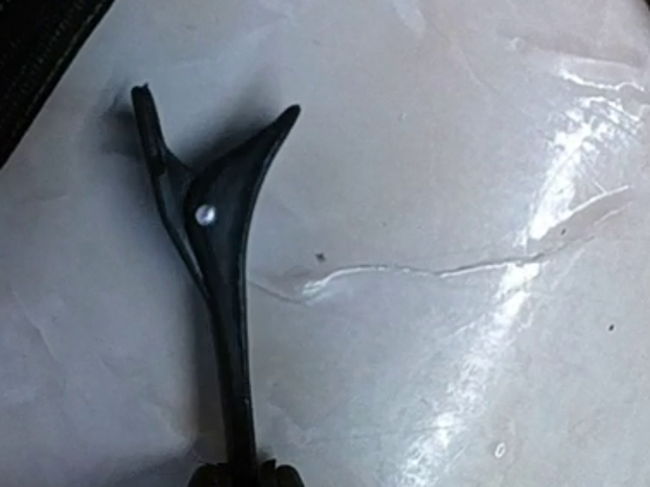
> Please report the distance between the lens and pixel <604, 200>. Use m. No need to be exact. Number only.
0.11
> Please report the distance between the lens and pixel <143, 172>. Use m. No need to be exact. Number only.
0.10
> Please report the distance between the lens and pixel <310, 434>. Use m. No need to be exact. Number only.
0.10
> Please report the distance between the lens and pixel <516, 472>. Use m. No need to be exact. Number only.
0.11
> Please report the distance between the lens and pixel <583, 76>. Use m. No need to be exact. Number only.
0.11
